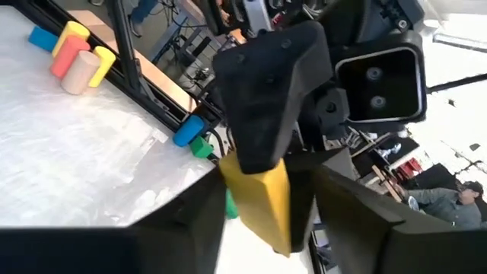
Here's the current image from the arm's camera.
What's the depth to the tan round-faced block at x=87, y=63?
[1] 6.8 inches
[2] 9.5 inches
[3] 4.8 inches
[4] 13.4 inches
4

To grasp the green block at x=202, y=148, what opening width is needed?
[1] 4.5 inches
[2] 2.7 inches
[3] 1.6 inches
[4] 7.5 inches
3

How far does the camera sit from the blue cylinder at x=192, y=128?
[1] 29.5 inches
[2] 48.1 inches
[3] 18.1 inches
3

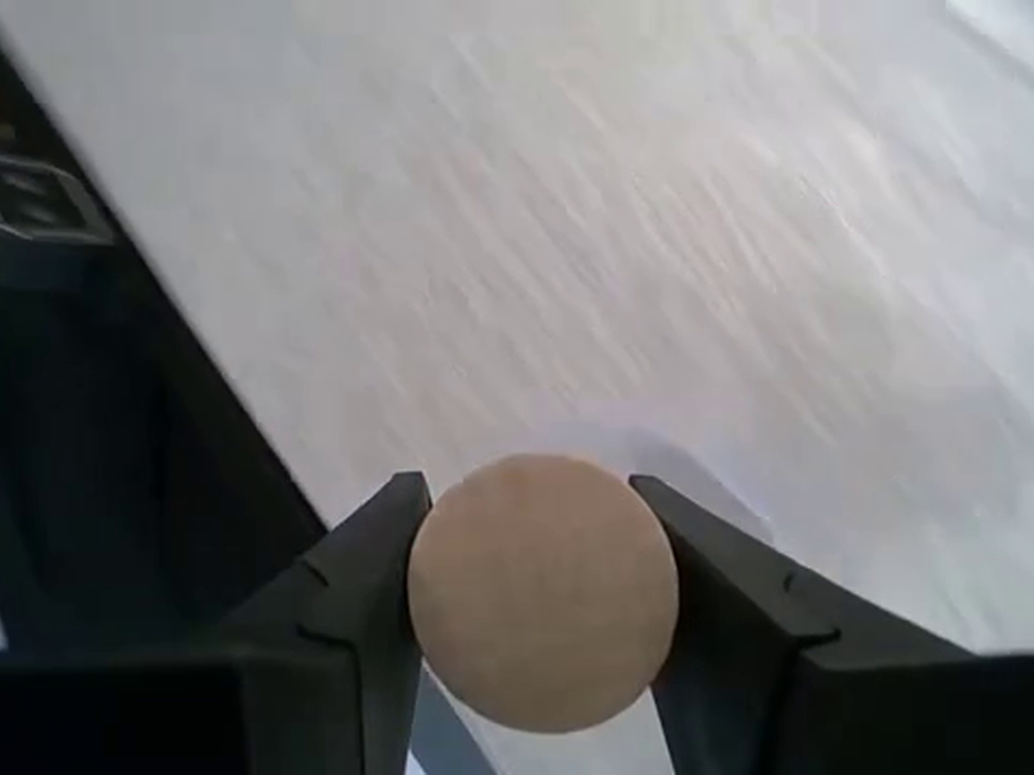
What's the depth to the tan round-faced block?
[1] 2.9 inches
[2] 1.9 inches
1

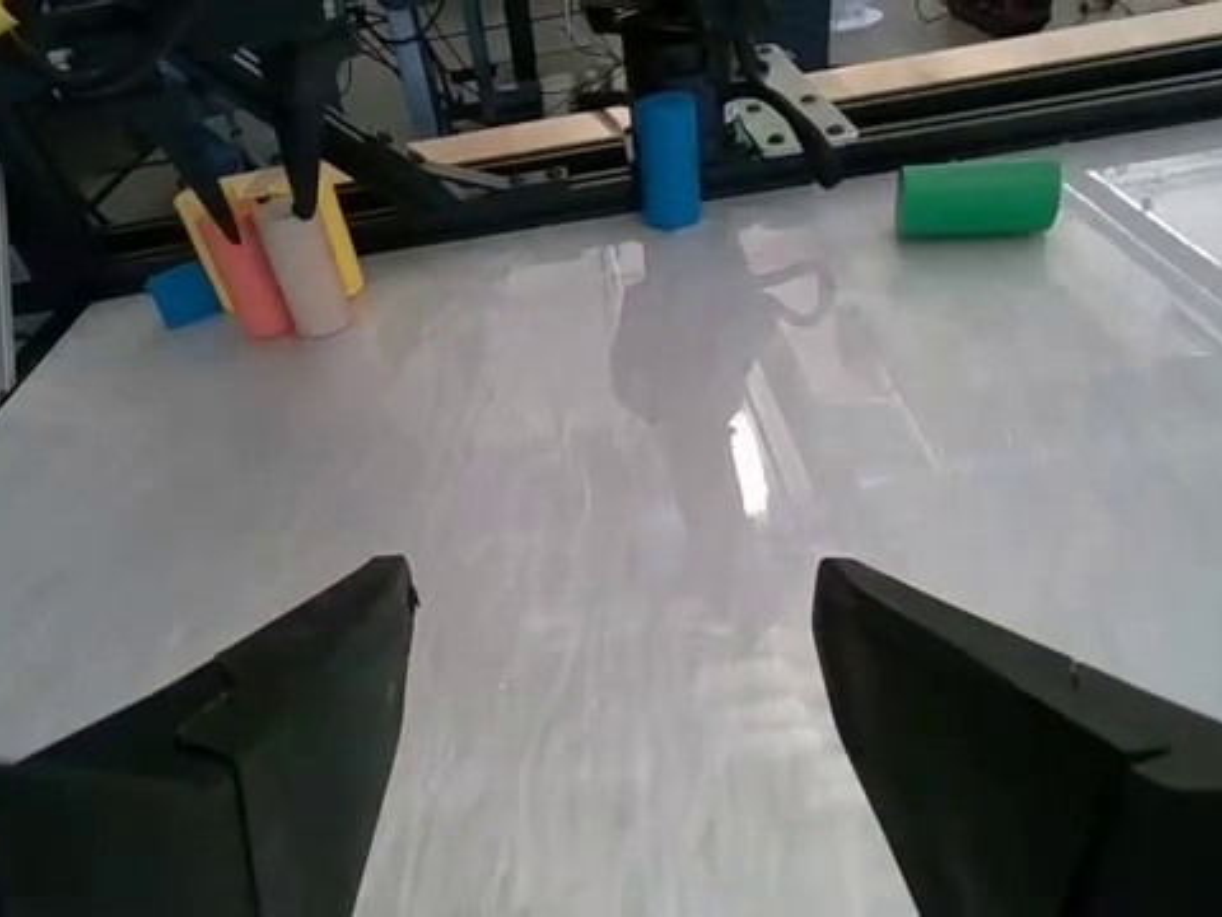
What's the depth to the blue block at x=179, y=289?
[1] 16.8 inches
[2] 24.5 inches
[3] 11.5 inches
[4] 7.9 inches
1

